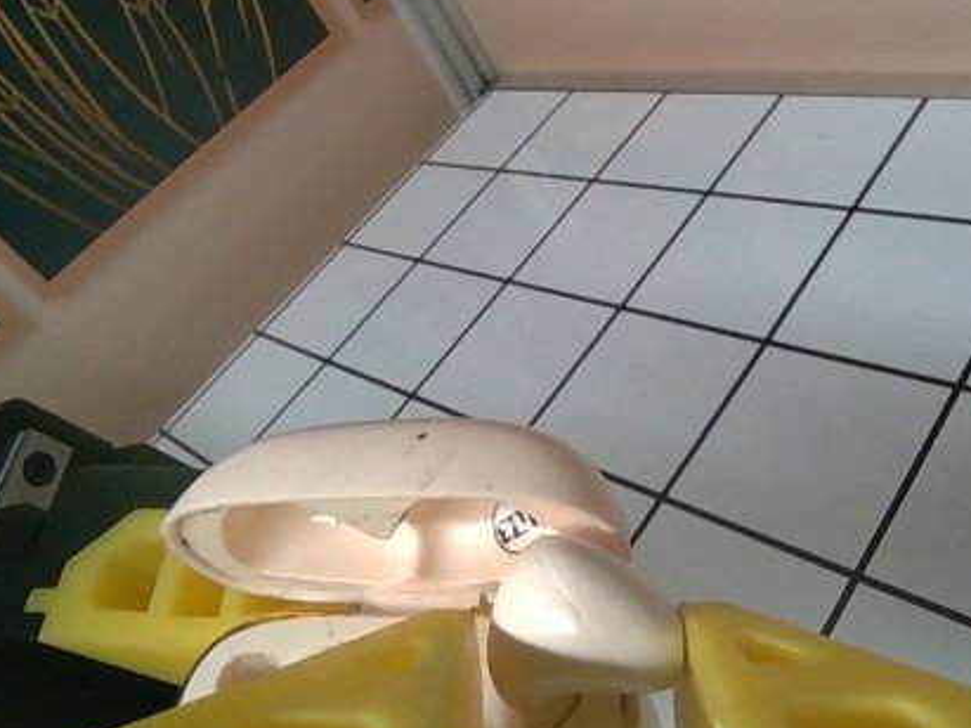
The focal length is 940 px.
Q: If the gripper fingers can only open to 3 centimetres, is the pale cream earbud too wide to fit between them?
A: no
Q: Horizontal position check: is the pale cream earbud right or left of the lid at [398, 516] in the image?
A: right
